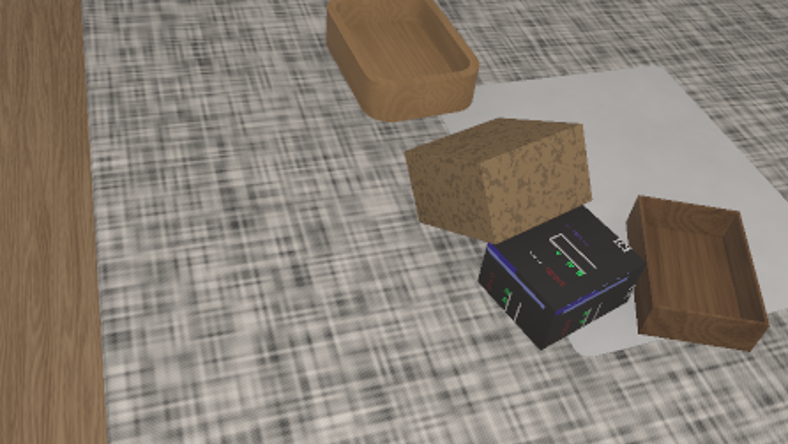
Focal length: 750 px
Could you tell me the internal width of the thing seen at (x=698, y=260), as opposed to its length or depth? 0.06 metres.
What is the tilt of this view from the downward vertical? 45 deg.
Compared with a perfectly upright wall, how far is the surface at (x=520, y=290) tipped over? 1 deg.
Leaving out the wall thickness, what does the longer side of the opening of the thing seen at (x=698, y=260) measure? 0.09 metres.
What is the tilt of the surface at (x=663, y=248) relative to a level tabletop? 0 deg.
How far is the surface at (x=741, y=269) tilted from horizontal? 89 deg.
